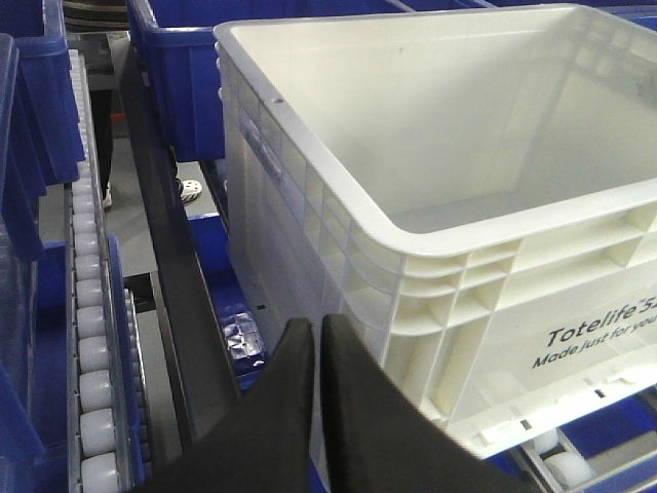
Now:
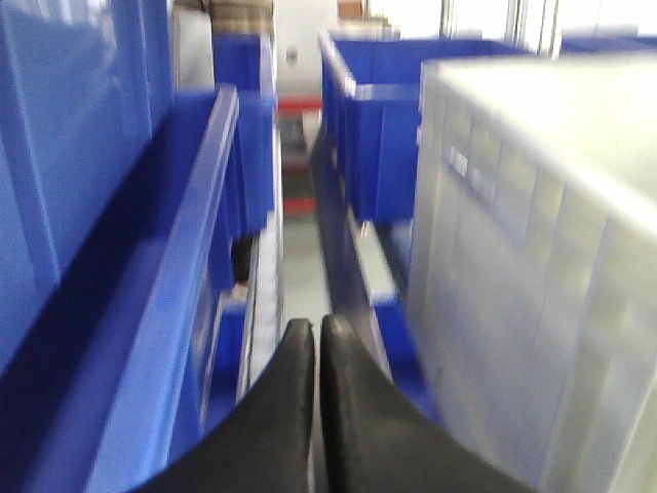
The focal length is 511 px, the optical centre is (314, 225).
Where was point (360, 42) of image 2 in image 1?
out of view
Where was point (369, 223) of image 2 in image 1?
[192, 159]
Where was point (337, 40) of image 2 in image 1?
out of view
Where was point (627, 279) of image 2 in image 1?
[365, 267]
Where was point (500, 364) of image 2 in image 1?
[299, 309]
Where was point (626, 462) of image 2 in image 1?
hidden
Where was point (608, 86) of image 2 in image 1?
[387, 36]
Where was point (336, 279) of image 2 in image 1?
[159, 229]
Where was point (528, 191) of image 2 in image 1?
[302, 178]
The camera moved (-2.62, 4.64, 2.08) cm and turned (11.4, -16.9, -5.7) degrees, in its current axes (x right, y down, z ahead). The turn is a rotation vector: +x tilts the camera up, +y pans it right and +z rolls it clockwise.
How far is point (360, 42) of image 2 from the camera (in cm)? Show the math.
Same point in image 1: out of view, so can't triangulate
Depth by eye ≈ 90.2 cm
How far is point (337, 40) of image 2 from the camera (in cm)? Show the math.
Same point in image 1: out of view, so can't triangulate
Depth by eye ≈ 90.2 cm
